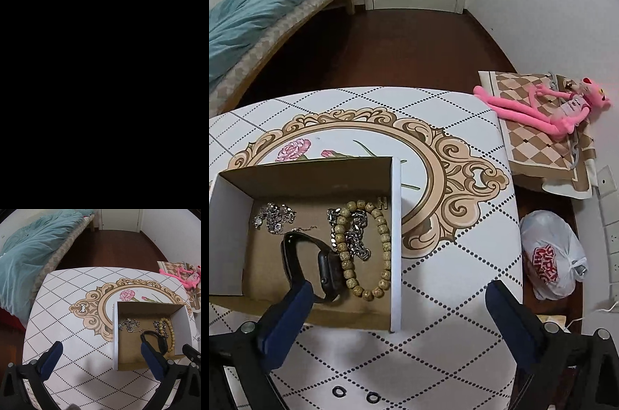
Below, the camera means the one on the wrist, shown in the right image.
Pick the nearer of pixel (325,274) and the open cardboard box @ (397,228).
the open cardboard box @ (397,228)

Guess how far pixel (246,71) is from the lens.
383 mm

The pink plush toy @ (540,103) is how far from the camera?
626 mm

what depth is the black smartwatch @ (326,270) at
157 mm

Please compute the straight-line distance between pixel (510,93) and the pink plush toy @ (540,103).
124 mm

